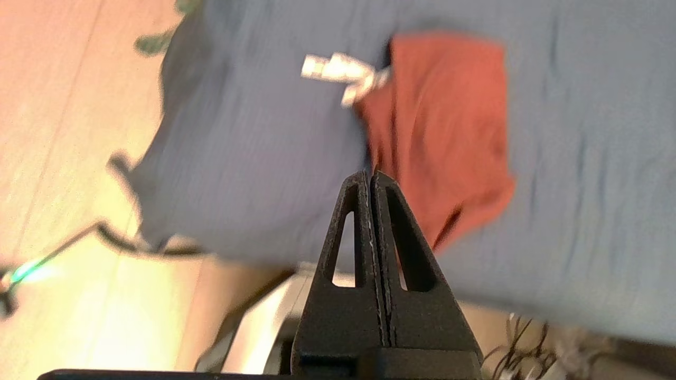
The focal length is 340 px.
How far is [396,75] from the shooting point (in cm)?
43.9

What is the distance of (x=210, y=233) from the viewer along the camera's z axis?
17.20 inches

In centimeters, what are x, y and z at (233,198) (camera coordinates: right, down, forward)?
(-12.6, 0.5, 42.2)

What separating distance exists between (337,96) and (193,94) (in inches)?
7.09

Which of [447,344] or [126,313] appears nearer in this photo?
[447,344]

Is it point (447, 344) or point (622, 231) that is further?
point (622, 231)

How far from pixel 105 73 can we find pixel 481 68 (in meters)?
0.912

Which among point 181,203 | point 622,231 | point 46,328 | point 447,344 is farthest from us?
point 46,328

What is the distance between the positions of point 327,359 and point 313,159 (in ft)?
1.265

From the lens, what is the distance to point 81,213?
0.868 meters

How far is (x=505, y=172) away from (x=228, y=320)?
25.67 inches

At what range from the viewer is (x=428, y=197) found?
0.448 metres

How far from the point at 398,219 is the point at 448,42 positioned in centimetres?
44.7

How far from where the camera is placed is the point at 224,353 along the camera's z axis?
28.76 inches

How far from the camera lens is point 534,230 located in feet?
1.949

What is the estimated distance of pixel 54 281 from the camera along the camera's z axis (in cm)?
83.9

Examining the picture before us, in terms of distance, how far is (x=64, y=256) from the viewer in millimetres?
852

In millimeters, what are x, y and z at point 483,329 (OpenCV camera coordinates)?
(559, 512, 1296)

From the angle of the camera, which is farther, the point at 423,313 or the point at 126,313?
the point at 126,313

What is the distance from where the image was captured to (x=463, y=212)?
480 mm

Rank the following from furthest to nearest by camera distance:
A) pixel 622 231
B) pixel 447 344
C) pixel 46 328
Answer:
pixel 46 328
pixel 622 231
pixel 447 344

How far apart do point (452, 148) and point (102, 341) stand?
95.7 centimetres

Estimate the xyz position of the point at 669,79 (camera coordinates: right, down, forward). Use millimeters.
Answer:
(732, -252, 746)
